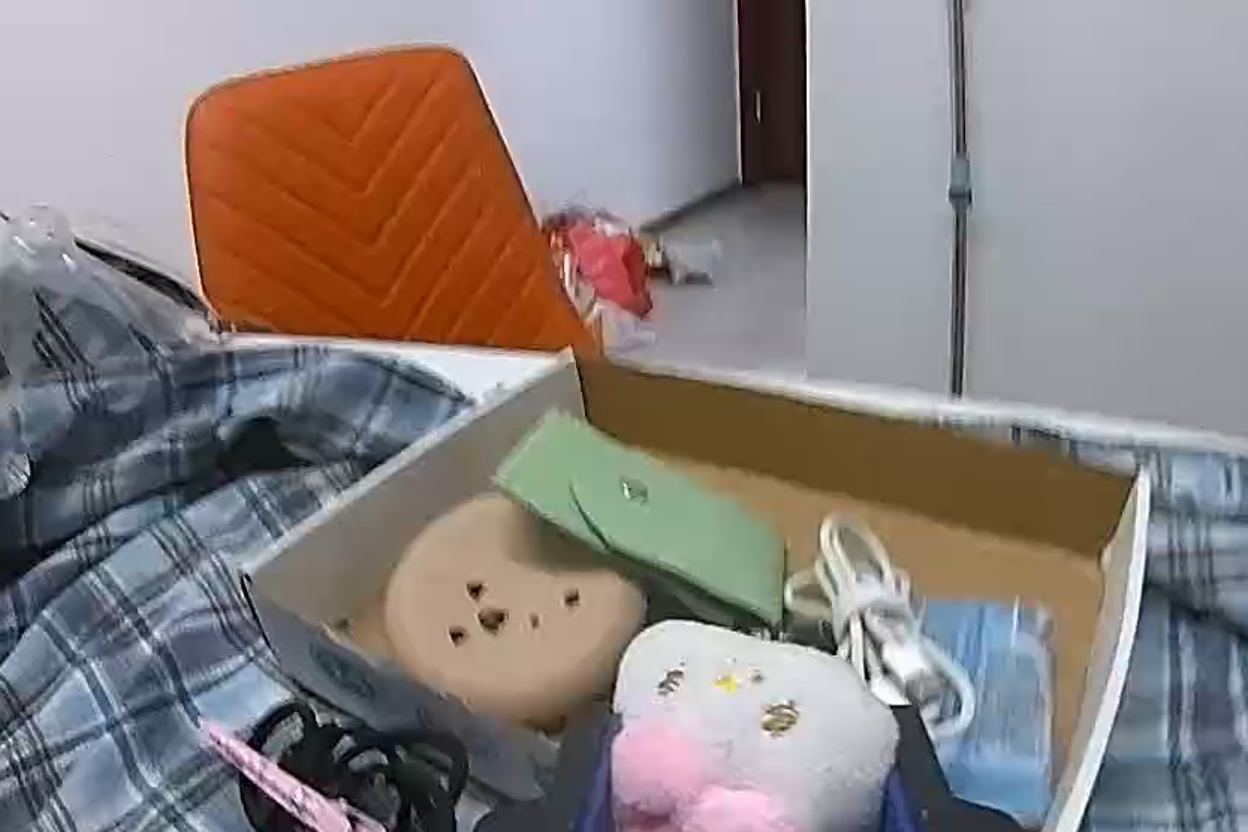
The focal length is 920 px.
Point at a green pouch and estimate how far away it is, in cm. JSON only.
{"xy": [573, 476], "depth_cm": 28.6}
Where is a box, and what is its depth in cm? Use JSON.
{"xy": [973, 517], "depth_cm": 33.3}
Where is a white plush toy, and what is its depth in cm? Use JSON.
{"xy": [748, 753], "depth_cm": 10.7}
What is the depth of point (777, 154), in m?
4.064
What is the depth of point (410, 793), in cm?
21.0
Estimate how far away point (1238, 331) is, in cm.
120.6
